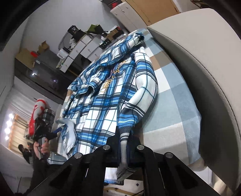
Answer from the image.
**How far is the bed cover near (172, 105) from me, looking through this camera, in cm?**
11.7 centimetres

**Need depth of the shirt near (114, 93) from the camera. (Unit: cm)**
21.9 centimetres

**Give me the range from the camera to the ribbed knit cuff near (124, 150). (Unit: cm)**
9.5 centimetres

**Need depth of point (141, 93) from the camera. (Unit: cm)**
11.3 centimetres

